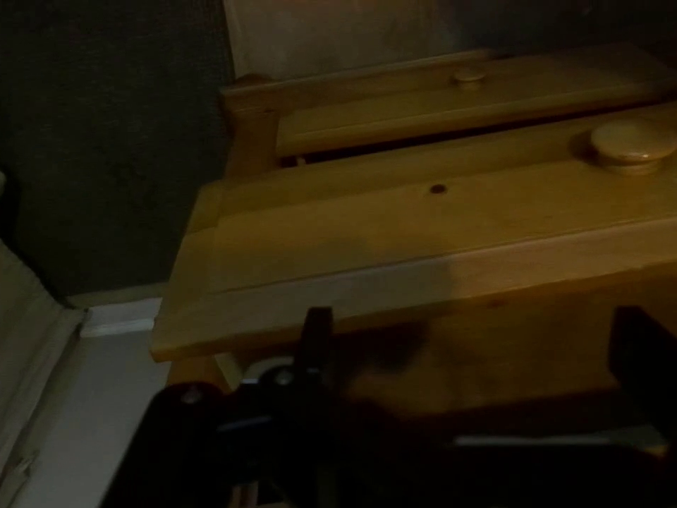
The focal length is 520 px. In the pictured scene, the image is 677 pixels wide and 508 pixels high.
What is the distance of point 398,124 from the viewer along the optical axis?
0.623 meters

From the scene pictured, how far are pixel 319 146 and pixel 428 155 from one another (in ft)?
1.002

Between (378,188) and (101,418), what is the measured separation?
0.909 metres

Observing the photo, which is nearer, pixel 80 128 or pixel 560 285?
pixel 560 285

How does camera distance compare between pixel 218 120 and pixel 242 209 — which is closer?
pixel 242 209

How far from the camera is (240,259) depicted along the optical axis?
0.285 m

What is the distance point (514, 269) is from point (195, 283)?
0.163 metres

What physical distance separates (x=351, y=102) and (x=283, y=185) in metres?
0.399

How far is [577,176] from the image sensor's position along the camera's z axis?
0.286 m

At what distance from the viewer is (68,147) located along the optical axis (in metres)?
0.910

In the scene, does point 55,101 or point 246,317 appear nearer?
point 246,317

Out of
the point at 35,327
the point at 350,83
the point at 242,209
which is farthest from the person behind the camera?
the point at 35,327

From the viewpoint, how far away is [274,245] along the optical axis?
290 mm

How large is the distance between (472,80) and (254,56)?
334 millimetres

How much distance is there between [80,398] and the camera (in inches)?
41.34

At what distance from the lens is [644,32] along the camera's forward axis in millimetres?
763

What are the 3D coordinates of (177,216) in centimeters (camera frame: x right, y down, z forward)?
(-30.2, -7.1, 100.1)

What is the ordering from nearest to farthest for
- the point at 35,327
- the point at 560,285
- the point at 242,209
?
1. the point at 560,285
2. the point at 242,209
3. the point at 35,327

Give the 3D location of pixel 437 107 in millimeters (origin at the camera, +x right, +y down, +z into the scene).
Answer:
(124, -183, 642)

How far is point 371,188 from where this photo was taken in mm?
318

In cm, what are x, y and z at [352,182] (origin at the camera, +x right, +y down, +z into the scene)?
(0.9, -4.5, 32.9)

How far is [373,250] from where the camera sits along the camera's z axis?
271mm

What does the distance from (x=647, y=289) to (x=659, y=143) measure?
20.2cm
